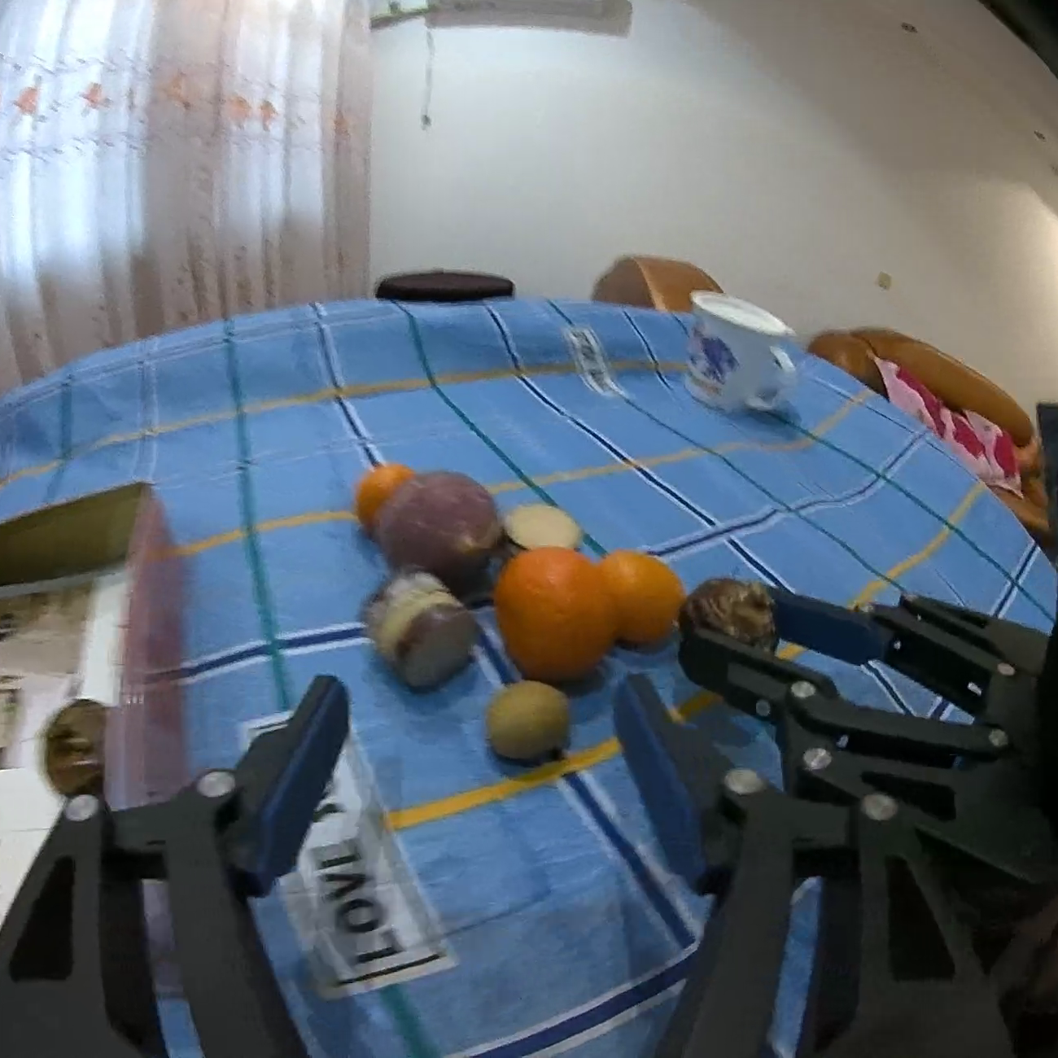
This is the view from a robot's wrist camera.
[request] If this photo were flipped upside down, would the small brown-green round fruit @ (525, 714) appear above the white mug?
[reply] Yes
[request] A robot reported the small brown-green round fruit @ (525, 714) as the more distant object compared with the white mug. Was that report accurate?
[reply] No
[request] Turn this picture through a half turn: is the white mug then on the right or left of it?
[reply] Left
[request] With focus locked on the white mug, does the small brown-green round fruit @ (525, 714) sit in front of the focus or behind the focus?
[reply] In front of the focus
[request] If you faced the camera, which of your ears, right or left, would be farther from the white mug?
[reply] Right
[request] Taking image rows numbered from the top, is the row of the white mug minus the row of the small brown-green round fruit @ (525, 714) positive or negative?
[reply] Negative
